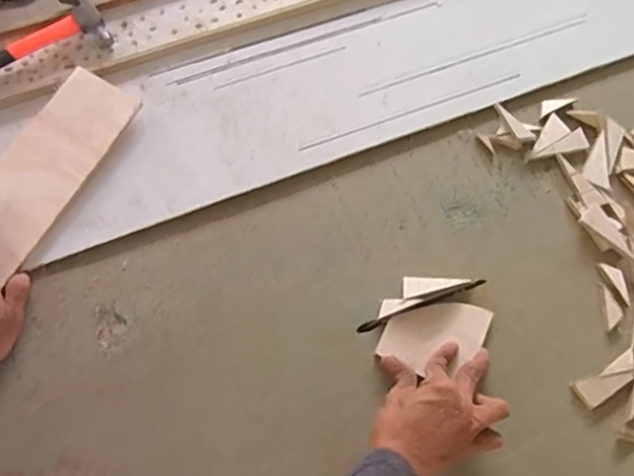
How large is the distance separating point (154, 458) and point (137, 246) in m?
0.23

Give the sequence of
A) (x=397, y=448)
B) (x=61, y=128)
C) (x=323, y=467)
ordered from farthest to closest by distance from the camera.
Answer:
(x=61, y=128), (x=323, y=467), (x=397, y=448)

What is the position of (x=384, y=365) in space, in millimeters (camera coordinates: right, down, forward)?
(68, 135, 614)

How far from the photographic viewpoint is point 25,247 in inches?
24.09

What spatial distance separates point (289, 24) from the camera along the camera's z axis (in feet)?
2.46

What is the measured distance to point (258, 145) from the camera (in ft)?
2.28

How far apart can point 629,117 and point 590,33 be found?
133 millimetres

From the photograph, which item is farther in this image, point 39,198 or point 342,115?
point 342,115

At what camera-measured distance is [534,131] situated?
729mm

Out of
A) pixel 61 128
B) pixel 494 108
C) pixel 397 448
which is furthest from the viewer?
pixel 494 108

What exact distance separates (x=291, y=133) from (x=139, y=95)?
0.659 feet

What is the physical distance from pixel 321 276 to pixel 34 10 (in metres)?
0.53

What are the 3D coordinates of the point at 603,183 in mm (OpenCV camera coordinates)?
(340, -66, 707)

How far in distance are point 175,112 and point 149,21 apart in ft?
0.50

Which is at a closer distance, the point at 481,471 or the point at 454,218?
the point at 481,471

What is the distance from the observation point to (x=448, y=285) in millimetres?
648

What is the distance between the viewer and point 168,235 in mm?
654

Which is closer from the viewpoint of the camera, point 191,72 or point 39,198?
point 39,198

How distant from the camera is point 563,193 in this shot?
2.306ft

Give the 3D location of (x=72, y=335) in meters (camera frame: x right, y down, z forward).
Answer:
(-0.273, 0.108, 0.606)

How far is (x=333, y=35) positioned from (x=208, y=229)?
0.31 meters

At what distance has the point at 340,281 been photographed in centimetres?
64.5

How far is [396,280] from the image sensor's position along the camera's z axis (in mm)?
656
